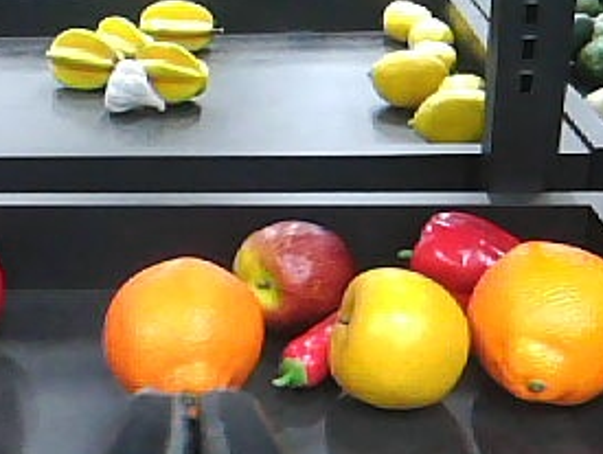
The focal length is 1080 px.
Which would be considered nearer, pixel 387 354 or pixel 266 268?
pixel 387 354

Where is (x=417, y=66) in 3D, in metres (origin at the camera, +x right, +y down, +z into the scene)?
(0.122, -0.167, 1.154)

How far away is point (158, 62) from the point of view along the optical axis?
1179mm

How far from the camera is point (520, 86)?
781mm

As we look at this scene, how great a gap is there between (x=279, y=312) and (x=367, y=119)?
1.592ft

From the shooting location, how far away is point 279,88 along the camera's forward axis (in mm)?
1265

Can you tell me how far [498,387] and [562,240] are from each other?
0.15 meters

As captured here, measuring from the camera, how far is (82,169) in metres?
0.86

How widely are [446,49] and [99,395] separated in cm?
70.5

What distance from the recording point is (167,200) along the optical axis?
77.5 centimetres

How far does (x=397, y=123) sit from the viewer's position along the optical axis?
45.07 inches

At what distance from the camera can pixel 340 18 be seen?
1503 mm

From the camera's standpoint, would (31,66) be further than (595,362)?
Yes

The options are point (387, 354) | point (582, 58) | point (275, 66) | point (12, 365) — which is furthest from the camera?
point (275, 66)

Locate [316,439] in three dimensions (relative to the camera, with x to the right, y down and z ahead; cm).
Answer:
(0.9, 12.0, 62.2)

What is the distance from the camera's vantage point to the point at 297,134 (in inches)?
43.67

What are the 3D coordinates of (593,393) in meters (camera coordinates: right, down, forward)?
(0.163, 0.094, 0.640)

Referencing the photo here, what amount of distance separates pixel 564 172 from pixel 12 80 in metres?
0.72

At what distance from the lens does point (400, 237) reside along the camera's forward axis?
30.69 inches

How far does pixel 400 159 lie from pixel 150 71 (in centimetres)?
40.7

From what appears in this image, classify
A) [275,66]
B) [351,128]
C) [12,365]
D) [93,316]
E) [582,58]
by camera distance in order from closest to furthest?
[12,365], [93,316], [351,128], [582,58], [275,66]

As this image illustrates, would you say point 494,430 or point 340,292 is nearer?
point 494,430

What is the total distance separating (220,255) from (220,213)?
0.109 feet
